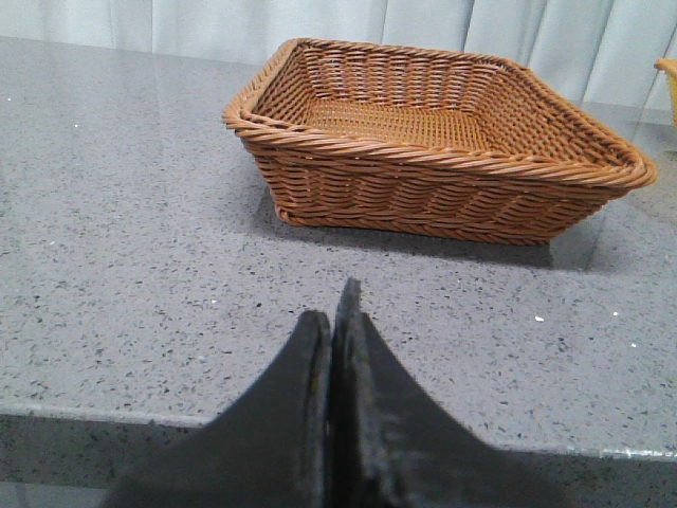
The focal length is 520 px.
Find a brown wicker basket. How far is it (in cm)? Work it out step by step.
Location: (434, 160)
Opposite edges: (226, 125), (651, 161)
Size in the image = √((651 − 226)² + (161 − 125)²) = 427 px
Actual size ≈ 23.2 cm
Depth = focal length × actual size / size in the image = 520 × 23.2 / 427 = 28.3 cm
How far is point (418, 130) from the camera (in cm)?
49.7
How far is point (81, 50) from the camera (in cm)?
70.2
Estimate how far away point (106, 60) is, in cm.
66.5
